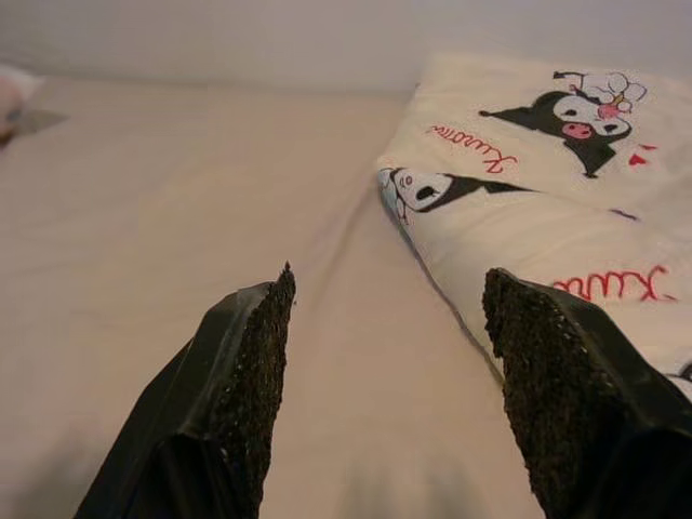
| the spot at (x=585, y=148) camera depth (cm) | 63.3 |
| far object the spot at (x=515, y=375) vs the spot at (x=487, y=221) | spot at (x=487, y=221) |
| which nearer the spot at (x=429, y=258) or the spot at (x=356, y=93) | spot at (x=429, y=258) |
| the spot at (x=344, y=17) to the spot at (x=356, y=93) straight line (cm) | 14.3 |
| dist the spot at (x=515, y=375) to the spot at (x=487, y=221) (cm) | 37.2 |
| the spot at (x=228, y=94) distance from viewpoint (cm) | 94.9 |
| estimated 3D distance, the spot at (x=585, y=148) to the spot at (x=228, y=94) (cm) | 70.6 |
